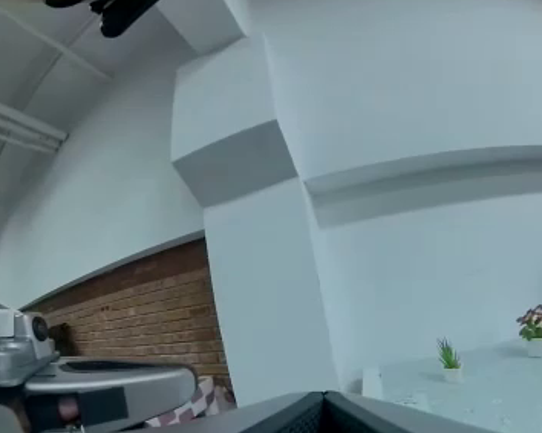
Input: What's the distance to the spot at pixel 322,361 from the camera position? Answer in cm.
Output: 62.2 centimeters
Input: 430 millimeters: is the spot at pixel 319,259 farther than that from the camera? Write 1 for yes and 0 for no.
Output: 1
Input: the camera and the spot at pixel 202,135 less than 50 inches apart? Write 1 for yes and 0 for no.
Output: 1
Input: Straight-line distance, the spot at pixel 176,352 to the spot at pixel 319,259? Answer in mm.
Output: 932 millimeters
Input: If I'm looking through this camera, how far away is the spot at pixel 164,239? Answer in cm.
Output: 106.7 centimeters
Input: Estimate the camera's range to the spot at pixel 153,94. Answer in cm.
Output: 133.5 centimeters
